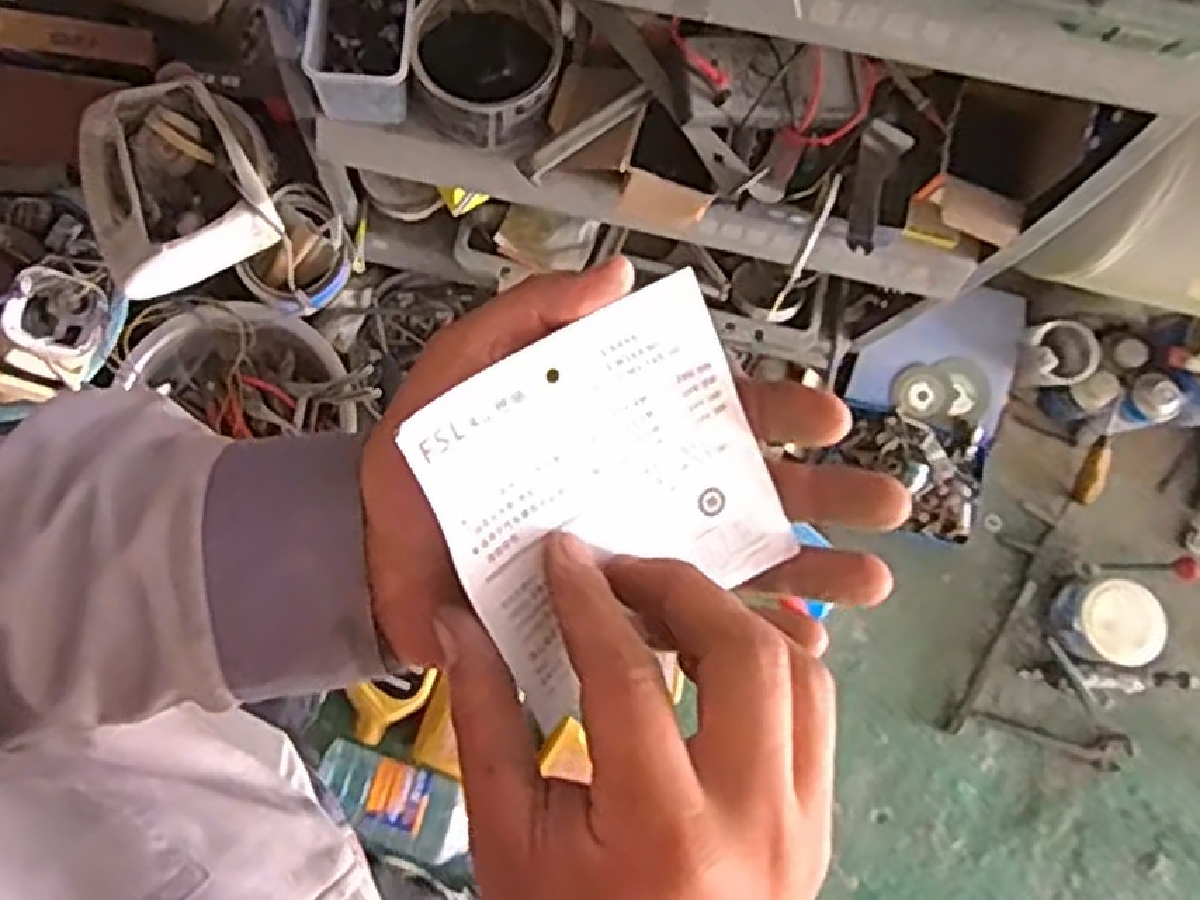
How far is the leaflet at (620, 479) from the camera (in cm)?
30.4
